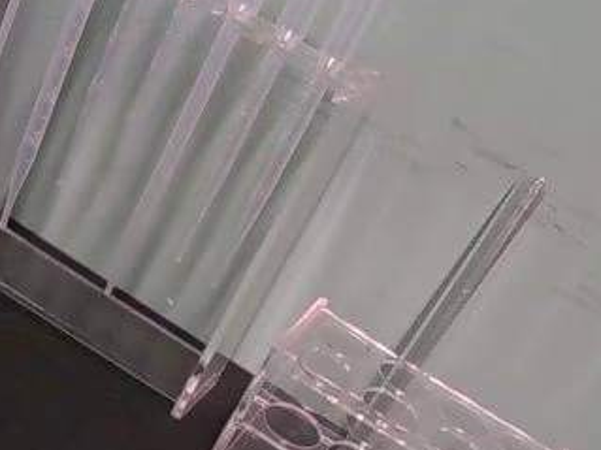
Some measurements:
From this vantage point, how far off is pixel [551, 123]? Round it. Depth: 14 inches.
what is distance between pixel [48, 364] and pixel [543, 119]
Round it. About 10 inches, straight-line.
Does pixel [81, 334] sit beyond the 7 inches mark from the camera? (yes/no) yes
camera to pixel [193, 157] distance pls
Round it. Depth: 16 inches.
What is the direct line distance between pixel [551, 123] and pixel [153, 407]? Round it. Around 9 inches.
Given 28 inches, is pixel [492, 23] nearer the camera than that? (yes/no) yes
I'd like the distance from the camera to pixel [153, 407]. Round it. 14 inches from the camera.
